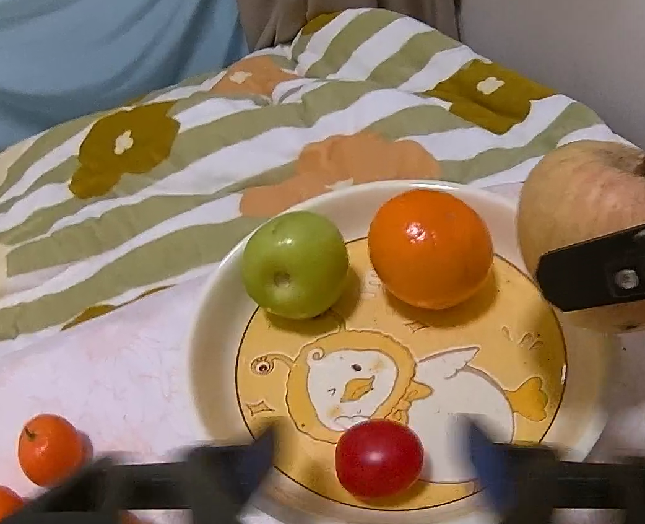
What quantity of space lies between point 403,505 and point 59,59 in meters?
1.475

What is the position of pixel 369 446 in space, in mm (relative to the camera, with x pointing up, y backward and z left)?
(-66, -156, -16)

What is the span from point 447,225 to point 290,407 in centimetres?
11.2

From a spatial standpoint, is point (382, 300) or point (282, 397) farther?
point (382, 300)

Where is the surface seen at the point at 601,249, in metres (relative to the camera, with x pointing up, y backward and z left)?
(0.005, -0.105, -0.072)

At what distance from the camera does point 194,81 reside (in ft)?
3.753

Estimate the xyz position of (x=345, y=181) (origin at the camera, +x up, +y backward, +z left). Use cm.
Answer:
(11.4, -64.7, -3.0)

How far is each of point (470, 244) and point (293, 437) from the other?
4.71 inches

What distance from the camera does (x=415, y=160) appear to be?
0.640 meters

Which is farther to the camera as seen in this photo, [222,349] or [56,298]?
[56,298]

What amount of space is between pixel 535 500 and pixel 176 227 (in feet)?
2.057

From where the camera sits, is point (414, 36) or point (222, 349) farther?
point (414, 36)

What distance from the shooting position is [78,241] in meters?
0.679

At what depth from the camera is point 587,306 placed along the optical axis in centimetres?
11.2

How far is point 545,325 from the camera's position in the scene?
20.9cm

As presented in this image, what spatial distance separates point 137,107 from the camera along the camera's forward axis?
884 millimetres

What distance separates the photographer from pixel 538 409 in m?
0.178

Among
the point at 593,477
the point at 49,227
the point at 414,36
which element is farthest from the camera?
the point at 414,36

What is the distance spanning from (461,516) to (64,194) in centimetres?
89.9

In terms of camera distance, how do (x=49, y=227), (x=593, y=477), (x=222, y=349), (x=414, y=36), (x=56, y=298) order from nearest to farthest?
(x=593, y=477) < (x=222, y=349) < (x=56, y=298) < (x=49, y=227) < (x=414, y=36)

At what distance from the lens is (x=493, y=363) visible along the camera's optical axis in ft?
0.660

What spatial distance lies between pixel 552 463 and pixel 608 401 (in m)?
0.085

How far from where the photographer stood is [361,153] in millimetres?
678
